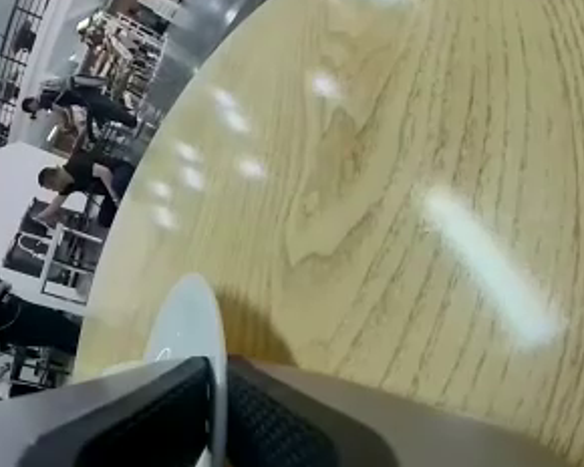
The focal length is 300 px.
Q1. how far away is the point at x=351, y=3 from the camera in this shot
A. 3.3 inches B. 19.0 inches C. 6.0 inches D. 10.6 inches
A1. C

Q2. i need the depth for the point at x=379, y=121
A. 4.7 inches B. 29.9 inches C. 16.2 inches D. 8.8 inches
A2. A

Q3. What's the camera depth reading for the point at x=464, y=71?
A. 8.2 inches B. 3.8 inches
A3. B

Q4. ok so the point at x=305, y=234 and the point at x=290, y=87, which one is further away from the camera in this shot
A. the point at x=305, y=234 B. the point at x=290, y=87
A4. B

